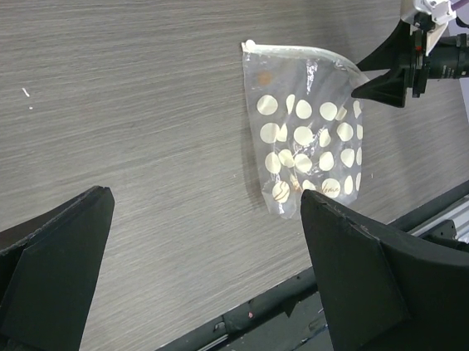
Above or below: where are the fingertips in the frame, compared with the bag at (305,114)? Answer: below
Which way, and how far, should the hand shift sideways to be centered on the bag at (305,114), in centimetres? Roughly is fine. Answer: 15 right
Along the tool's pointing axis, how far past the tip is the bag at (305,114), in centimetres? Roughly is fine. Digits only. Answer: 28
